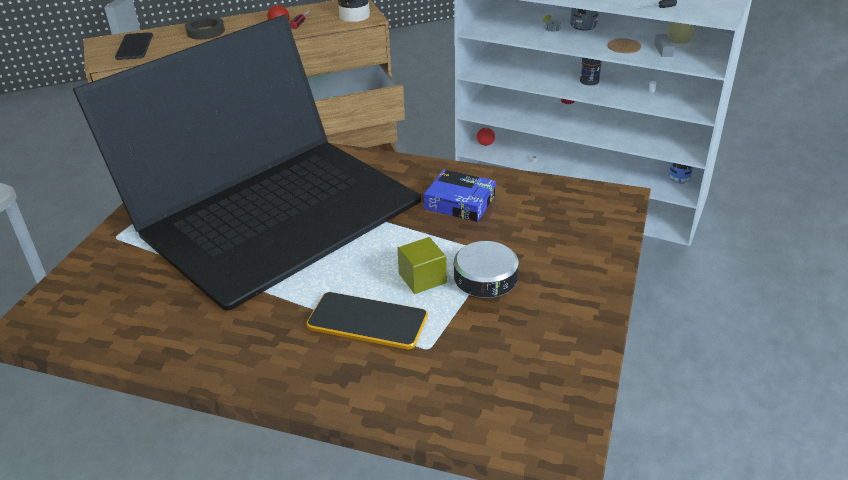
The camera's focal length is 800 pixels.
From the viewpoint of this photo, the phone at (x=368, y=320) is 100.6 cm away.
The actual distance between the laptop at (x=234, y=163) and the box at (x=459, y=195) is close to 35.8 cm.
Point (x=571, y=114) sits 251.0 cm from the camera.
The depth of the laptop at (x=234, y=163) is 124.8 cm.
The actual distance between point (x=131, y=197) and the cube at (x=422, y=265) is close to 44.6 cm.
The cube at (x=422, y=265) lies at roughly 103.1 cm from the camera.
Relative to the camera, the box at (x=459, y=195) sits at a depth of 118.4 cm.
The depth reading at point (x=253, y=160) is 126.9 cm.
